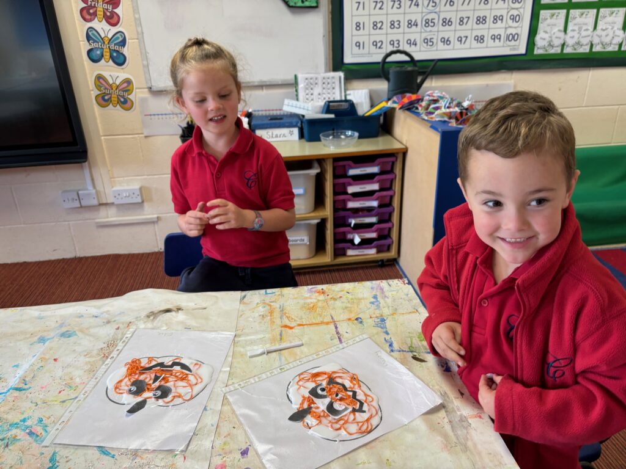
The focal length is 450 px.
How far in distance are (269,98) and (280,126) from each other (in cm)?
23

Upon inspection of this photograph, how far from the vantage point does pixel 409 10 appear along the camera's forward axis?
2311 millimetres

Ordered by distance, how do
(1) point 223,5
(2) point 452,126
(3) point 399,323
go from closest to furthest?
(3) point 399,323, (2) point 452,126, (1) point 223,5

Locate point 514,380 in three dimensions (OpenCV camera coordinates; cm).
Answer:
(33, 24, 73)

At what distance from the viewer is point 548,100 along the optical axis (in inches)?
27.0

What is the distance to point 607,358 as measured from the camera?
627 millimetres

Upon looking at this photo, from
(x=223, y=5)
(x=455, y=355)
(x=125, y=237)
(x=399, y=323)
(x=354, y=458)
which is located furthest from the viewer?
(x=125, y=237)

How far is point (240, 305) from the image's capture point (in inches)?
38.7

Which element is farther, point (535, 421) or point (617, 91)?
point (617, 91)

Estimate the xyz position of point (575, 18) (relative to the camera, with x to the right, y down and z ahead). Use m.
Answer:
(1.40, -1.16, 2.41)

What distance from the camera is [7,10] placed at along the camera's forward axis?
2107 mm

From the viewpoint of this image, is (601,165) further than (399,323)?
Yes

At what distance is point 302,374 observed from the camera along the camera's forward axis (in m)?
0.78

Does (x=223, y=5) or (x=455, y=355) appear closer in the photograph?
(x=455, y=355)

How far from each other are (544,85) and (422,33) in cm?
78

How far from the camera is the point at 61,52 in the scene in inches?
86.4

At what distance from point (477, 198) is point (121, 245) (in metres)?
2.47

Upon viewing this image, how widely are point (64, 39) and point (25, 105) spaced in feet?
1.28

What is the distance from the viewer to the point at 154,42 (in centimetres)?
228

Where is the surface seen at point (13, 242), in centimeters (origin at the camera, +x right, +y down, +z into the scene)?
(-175, 5, 263)

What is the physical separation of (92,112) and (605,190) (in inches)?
110

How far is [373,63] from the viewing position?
7.95 ft

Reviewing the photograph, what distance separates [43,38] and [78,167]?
0.66 metres
